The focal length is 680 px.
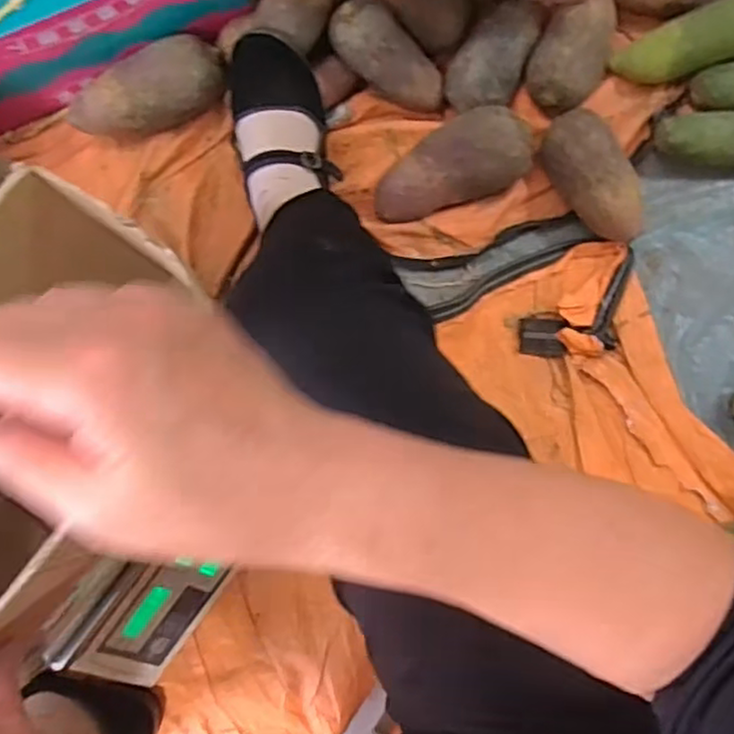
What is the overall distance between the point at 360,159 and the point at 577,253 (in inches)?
10.25

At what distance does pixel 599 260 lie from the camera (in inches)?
29.01

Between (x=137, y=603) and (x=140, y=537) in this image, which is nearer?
(x=140, y=537)

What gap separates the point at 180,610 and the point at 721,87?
0.77 metres

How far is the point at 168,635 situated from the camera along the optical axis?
68.5 centimetres

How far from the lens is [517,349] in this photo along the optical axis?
28.77 inches

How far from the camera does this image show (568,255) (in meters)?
0.74

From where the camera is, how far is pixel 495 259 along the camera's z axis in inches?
29.16

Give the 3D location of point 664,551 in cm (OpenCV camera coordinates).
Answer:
(10.2, 6.3, 23.6)

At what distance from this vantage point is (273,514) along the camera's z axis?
0.20 meters

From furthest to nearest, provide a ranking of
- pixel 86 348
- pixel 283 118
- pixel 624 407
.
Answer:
pixel 624 407 → pixel 283 118 → pixel 86 348

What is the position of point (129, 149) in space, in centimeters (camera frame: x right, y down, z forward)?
(-26.4, -24.2, 75.5)

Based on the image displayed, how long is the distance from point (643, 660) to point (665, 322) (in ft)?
1.83

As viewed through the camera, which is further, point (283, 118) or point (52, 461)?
point (283, 118)

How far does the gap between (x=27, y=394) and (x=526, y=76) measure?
26.76 inches

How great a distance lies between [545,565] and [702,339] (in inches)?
23.21

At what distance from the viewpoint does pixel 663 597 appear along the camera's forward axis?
233 millimetres

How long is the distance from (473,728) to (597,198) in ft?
1.65

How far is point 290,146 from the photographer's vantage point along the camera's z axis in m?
0.66

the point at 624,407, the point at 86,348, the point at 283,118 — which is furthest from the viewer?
the point at 624,407

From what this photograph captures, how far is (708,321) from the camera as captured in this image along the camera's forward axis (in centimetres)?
73.1

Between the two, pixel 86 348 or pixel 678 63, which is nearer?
pixel 86 348

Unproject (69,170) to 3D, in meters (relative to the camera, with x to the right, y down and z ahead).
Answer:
(-0.326, -0.215, 0.744)
